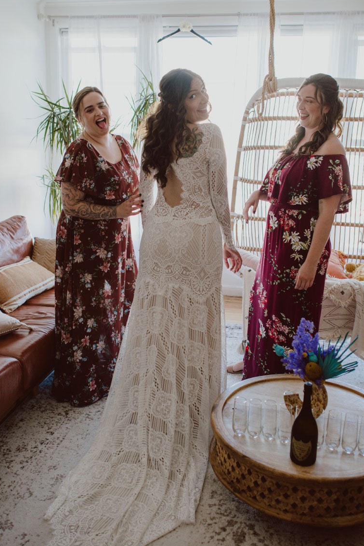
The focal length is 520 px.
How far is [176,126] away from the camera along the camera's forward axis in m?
2.10

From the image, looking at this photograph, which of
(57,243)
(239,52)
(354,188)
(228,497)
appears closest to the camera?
(228,497)

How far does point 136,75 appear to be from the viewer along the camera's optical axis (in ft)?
13.7

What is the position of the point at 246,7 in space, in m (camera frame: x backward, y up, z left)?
(-3.98, 2.13, -0.52)

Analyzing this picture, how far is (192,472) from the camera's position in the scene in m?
2.14

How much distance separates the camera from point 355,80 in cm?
306

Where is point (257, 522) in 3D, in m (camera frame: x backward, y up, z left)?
(-2.02, -0.93, -0.28)

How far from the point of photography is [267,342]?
8.38 feet

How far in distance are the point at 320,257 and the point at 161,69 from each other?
2515mm

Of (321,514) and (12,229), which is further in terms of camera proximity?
(12,229)

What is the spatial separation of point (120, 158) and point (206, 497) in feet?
5.48

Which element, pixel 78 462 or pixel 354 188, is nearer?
pixel 78 462

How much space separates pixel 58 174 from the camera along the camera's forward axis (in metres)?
2.61

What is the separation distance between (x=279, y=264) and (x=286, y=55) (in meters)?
2.34

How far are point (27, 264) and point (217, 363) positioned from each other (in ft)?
5.29

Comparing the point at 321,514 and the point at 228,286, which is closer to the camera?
the point at 321,514

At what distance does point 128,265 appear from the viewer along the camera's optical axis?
2909 mm

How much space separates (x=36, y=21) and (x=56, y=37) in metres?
0.21

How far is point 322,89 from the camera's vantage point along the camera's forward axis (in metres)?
2.34

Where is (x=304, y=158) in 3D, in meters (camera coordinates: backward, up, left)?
(-2.34, 0.53, -0.56)

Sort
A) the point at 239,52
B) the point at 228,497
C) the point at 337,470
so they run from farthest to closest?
1. the point at 239,52
2. the point at 228,497
3. the point at 337,470

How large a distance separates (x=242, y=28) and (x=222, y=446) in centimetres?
329

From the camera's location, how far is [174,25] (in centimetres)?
414
